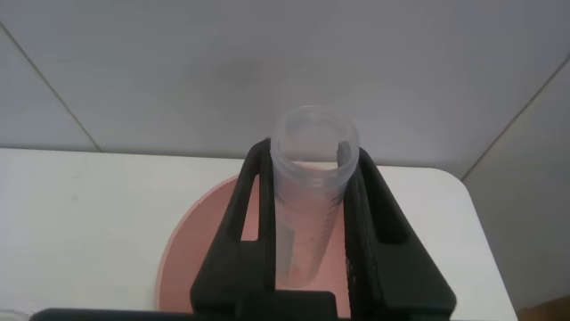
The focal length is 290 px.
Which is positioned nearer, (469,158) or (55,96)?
(55,96)

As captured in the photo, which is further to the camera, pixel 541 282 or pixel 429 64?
pixel 541 282

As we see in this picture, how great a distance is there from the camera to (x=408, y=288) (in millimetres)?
67

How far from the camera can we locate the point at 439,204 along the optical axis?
274 mm

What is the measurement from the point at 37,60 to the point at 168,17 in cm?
12.4

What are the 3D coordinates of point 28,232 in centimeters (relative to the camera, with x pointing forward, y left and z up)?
(25.5, 22.6, -6.1)

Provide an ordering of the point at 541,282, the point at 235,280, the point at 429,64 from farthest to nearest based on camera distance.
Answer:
the point at 541,282 → the point at 429,64 → the point at 235,280

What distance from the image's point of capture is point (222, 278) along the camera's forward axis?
0.070m

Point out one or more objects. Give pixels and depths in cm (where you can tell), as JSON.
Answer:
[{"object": "bowl", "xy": [192, 259], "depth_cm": 18.5}, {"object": "clear test tube", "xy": [306, 209]}]

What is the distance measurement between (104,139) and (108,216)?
86 millimetres

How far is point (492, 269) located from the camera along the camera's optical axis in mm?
237

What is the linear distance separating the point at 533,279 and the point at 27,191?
0.801 meters

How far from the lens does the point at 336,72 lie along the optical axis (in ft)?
0.722

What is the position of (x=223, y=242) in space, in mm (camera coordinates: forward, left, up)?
(80, 16, -22)

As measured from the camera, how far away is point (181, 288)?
0.568ft

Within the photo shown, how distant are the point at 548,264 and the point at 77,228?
686 mm

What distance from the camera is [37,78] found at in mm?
243

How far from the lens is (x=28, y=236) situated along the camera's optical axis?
25.2 centimetres
